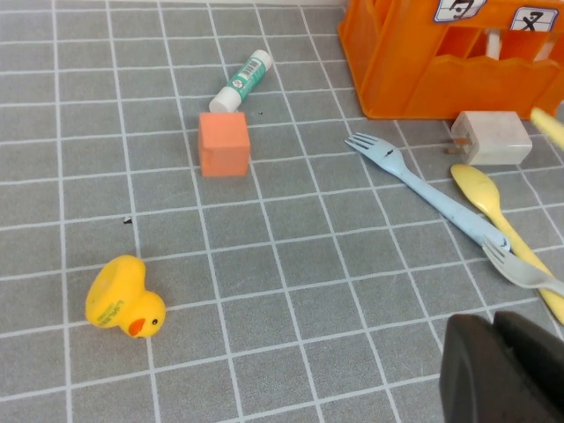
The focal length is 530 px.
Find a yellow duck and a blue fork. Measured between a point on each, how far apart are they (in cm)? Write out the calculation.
Yellow duck: pixel (118, 300), depth: about 32.0 cm
Blue fork: pixel (379, 150), depth: about 46.6 cm
Offset in the image plane: about 21.3 cm
Depth offset = 46.6 - 32.0 = 14.6 cm
Total distance = sqrt(offset in the image plane^2 + depth offset^2) = sqrt(21.3^2 + 14.6^2) = 25.8 cm
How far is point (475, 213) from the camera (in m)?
0.444
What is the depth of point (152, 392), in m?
0.332
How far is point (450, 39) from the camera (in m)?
0.439
